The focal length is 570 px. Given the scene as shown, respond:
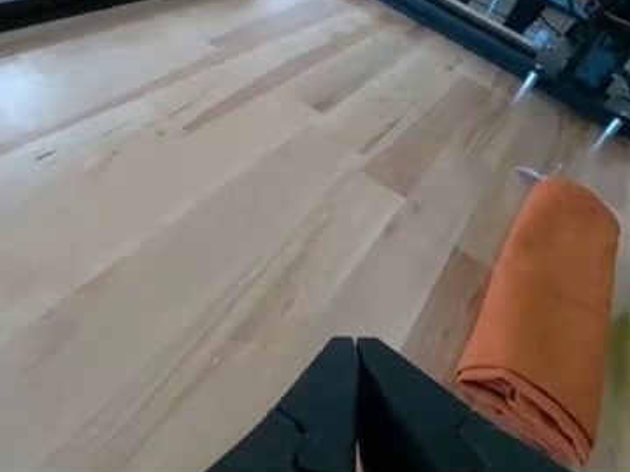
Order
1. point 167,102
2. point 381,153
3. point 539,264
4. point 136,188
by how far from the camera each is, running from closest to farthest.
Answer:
point 136,188 → point 539,264 → point 167,102 → point 381,153

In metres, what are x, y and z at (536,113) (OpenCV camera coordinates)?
(0.240, -0.133, 0.624)

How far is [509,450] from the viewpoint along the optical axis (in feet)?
0.205

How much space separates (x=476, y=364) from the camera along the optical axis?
27.4cm

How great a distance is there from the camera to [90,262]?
0.264 m

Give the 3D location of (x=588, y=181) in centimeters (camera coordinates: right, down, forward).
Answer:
(25.7, -5.1, 53.6)

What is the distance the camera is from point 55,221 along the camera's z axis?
27.5cm

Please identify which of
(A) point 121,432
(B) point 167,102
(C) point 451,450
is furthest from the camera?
(B) point 167,102

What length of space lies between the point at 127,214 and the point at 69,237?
3.3cm

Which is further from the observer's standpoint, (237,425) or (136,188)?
(136,188)

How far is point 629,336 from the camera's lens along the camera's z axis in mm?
370

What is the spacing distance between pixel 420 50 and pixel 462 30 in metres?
0.104

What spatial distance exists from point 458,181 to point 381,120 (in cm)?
8.4

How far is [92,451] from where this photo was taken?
7.89 inches

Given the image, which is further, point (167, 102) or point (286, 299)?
point (167, 102)

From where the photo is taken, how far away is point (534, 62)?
69.3cm

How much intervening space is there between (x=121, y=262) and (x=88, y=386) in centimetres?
7.0

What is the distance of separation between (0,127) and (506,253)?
30.8 cm

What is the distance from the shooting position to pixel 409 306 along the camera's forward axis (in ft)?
1.044

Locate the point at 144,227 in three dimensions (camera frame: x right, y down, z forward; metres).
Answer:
(-0.088, -0.004, 0.292)

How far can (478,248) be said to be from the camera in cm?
38.7

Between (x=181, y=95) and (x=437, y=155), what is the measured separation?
8.13 inches

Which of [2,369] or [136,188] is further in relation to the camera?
[136,188]
